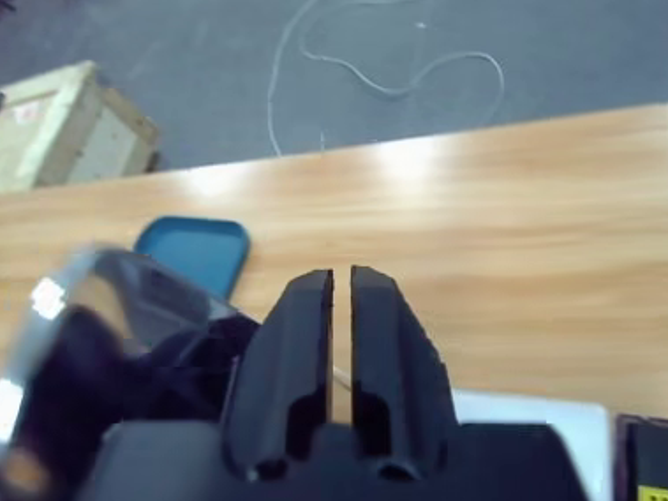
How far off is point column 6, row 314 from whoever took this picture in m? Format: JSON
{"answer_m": 0.70}

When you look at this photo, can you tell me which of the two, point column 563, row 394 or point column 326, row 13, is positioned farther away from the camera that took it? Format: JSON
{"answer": "point column 326, row 13"}

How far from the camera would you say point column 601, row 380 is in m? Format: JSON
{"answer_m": 0.36}

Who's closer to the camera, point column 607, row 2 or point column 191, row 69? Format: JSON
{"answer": "point column 607, row 2"}

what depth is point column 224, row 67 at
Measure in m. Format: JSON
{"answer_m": 2.20}

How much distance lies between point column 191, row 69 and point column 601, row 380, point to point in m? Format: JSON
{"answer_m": 2.26}

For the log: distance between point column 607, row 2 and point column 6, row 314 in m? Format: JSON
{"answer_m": 1.65}

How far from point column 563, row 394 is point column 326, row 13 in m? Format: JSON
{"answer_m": 1.99}

